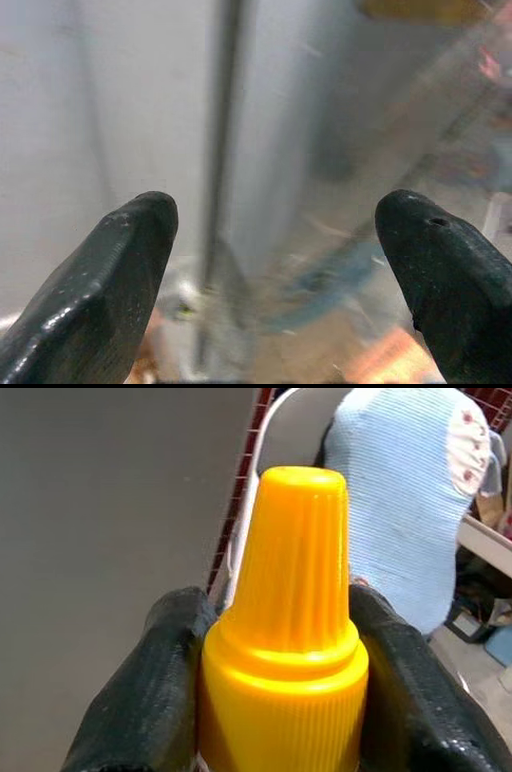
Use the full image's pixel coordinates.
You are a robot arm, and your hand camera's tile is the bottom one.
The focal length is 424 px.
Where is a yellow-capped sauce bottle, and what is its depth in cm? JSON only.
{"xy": [285, 650], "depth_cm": 6.5}
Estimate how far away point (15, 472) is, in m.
0.23
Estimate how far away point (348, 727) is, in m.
0.07
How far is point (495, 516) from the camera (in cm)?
136.9
